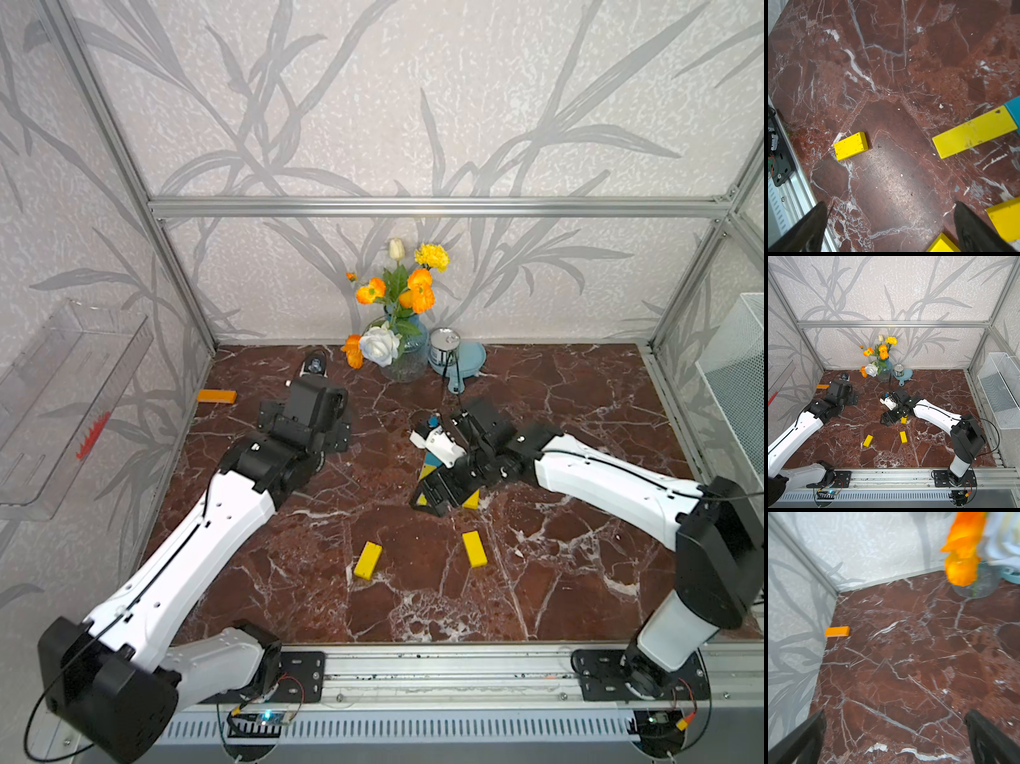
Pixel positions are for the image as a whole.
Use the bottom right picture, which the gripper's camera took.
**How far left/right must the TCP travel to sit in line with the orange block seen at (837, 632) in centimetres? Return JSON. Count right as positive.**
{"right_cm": -19.5}

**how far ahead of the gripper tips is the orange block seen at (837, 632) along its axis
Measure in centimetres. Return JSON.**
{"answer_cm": 36.8}

